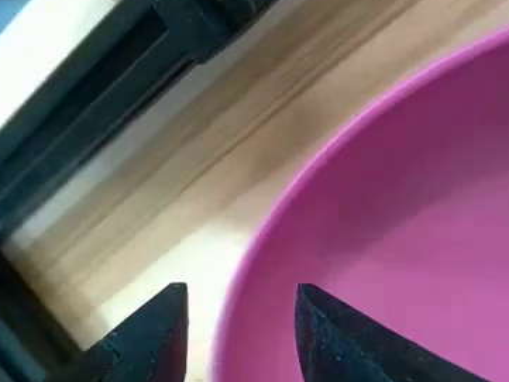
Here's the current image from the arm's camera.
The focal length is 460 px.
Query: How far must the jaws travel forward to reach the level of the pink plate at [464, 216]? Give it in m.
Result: 0.019 metres
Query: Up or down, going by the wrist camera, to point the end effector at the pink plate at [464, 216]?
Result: Up
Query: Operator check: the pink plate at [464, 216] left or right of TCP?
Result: Right
